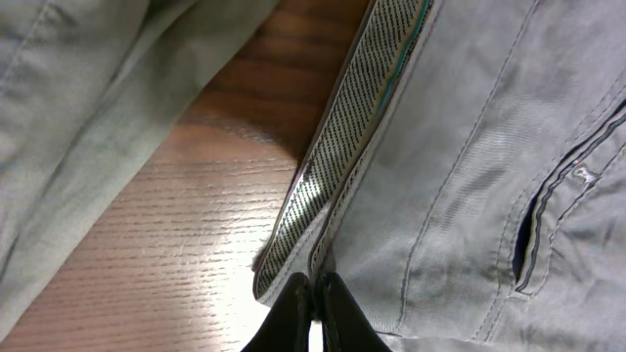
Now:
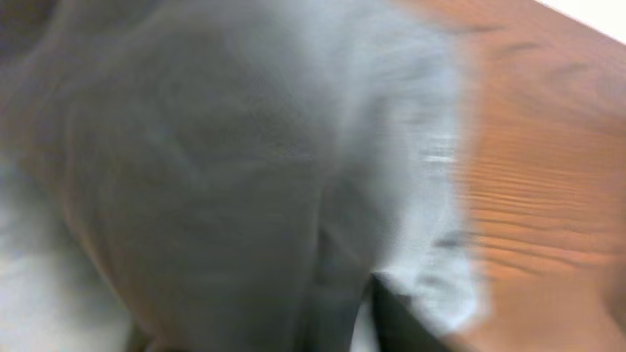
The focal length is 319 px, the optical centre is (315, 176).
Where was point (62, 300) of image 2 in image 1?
out of view
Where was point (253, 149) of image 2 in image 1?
out of view
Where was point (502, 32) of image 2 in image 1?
out of view
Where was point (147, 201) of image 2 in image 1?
out of view
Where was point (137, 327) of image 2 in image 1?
out of view
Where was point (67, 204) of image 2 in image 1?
out of view
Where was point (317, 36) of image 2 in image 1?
out of view
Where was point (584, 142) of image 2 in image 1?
out of view
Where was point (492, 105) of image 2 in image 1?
out of view
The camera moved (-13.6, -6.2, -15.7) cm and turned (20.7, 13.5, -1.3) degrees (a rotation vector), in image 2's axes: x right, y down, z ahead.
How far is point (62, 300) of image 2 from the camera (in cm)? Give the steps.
In image 1: out of view, so can't triangulate
Estimated depth ~ 17.9 cm
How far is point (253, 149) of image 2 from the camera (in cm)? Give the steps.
In image 1: out of view, so can't triangulate
Estimated depth ~ 23.6 cm
